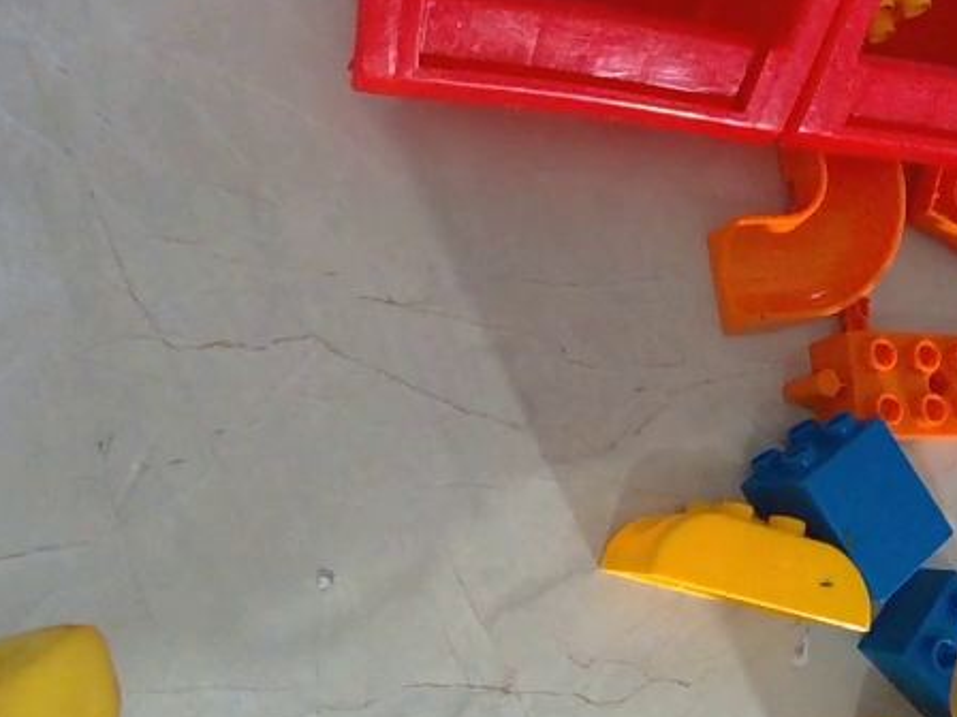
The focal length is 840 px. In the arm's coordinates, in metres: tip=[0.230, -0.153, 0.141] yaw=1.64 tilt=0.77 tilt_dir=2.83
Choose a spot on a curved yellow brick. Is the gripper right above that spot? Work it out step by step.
Curved yellow brick: pixel (712, 549)
Spot straight below the gripper: (358, 615)
Error right in the picture ≈ 0.079 m
Error up in the picture ≈ 0.016 m
Picture right, in the arm's axes = (cos(yaw), sin(yaw)) = (cos(1.64), sin(1.64)) = (-0.069, 0.998)
Picture up, in the arm's axes = (-sin(yaw), cos(yaw)) = (-0.998, -0.069)
Move = error right × picture right + error up × picture up = 0.079 × (-0.069, 0.998) + 0.016 × (-0.998, -0.069) = (-0.021, 0.078) m
Goal = tip + move = (0.230, -0.153) + (-0.021, 0.078) = (0.209, -0.075) m
Distance to move = √((-0.021)² + 0.078²) = 0.081 m
Lined up (within 0.02 m)? 0.081 ≥ 0.02, so no
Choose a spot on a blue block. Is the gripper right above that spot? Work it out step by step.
Blue block: pixel (844, 479)
Spot straight below the gripper: (358, 615)
Error right in the picture ≈ 0.120 m
Error up in the picture ≈ 0.033 m
Picture right, in the arm's axes = (cos(yaw), sin(yaw)) = (cos(1.64), sin(1.64)) = (-0.069, 0.998)
Picture up, in the arm's axes = (-sin(yaw), cos(yaw)) = (-0.998, -0.069)
Move = error right × picture right + error up × picture up = 0.120 × (-0.069, 0.998) + 0.033 × (-0.998, -0.069) = (-0.041, 0.117) m
Goal = tip + move = (0.230, -0.153) + (-0.041, 0.117) = (0.189, -0.036) m
Distance to move = √((-0.041)² + 0.117²) = 0.124 m
Lined up (within 0.02 m)? 0.124 ≥ 0.02, so no
